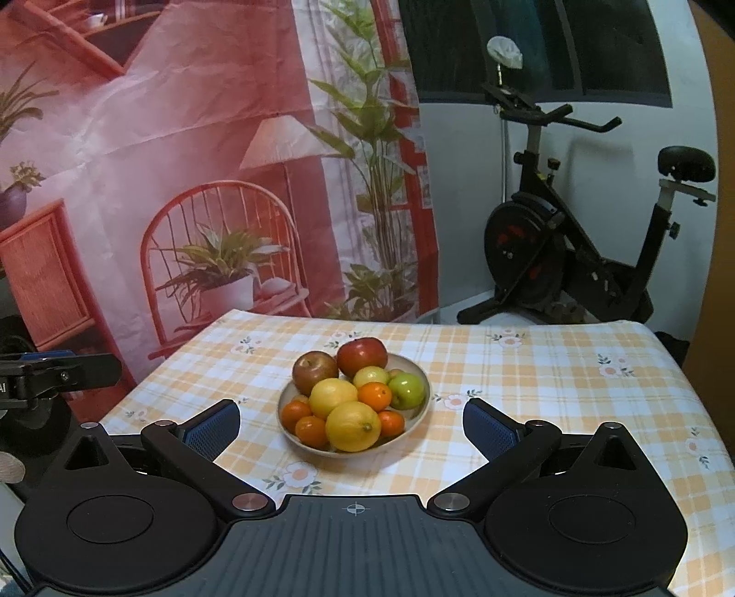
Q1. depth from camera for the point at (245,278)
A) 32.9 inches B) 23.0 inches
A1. A) 32.9 inches

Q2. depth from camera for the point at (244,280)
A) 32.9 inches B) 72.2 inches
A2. A) 32.9 inches

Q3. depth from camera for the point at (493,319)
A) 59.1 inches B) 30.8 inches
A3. A) 59.1 inches

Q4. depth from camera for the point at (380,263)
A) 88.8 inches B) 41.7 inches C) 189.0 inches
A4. B) 41.7 inches

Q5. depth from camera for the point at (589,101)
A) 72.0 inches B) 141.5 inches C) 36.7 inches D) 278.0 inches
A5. C) 36.7 inches

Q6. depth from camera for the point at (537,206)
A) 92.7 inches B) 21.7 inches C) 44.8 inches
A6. C) 44.8 inches

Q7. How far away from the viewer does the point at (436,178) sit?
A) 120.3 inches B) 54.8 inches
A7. B) 54.8 inches

